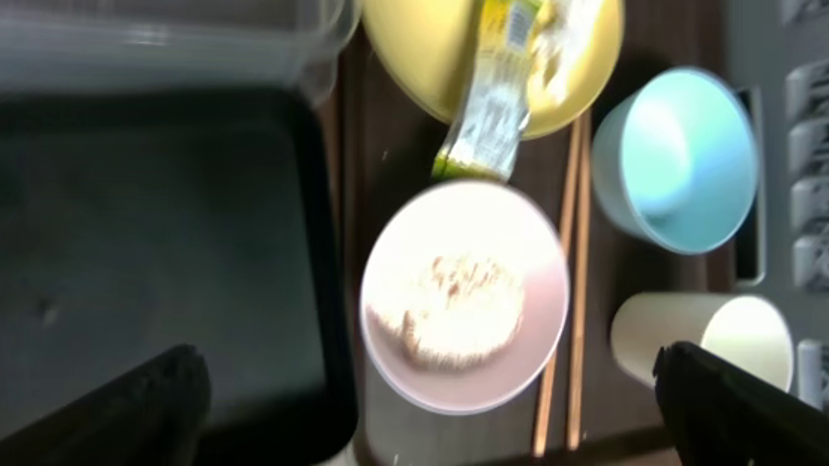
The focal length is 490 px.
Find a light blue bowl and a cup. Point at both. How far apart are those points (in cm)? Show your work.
Light blue bowl: at (673, 146), depth ≈ 36.1 cm
Cup: at (733, 324), depth ≈ 28.7 cm
Offset across the image ≈ 11.4 cm
Depth offset = 36.1 - 28.7 = 7.4 cm
Straight-line distance = √(offset across the image² + depth offset²) = √(11.4² + 7.4²) = 13.6 cm
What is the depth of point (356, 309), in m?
0.277
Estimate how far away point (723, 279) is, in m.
0.375
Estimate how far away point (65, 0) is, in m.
0.234
